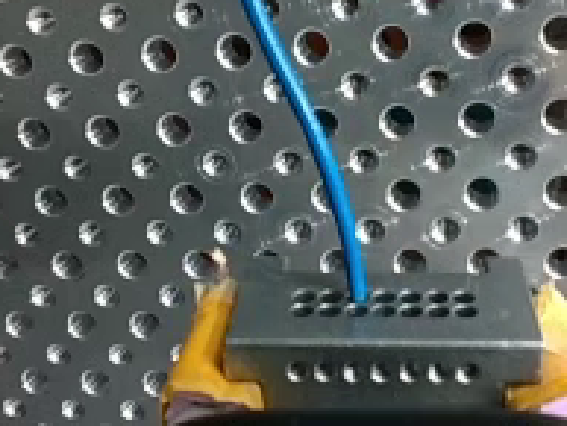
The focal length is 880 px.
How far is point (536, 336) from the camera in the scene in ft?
0.371

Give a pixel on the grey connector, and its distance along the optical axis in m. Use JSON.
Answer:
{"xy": [383, 324], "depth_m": 0.118}

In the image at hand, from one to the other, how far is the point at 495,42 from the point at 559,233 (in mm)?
52

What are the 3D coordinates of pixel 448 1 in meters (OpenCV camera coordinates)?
(0.039, -0.050, 0.205)

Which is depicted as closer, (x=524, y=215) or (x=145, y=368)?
(x=524, y=215)

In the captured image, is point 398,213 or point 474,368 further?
point 398,213

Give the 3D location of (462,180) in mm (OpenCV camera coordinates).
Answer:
(46, -8, 222)

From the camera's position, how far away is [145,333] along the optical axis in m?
0.269

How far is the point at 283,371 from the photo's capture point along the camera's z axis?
118mm

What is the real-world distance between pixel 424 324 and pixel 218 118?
127 mm

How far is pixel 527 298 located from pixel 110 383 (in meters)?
0.185

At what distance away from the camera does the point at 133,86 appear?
0.783 ft

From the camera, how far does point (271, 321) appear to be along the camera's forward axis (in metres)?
0.120

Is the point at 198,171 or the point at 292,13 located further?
the point at 198,171

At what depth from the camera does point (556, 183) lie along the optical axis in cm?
22.1

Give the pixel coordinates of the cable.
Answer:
(277, 66)

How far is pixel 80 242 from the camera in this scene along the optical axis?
10.22 inches

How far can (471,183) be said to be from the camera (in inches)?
8.93

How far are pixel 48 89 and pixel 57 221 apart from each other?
3.9 centimetres
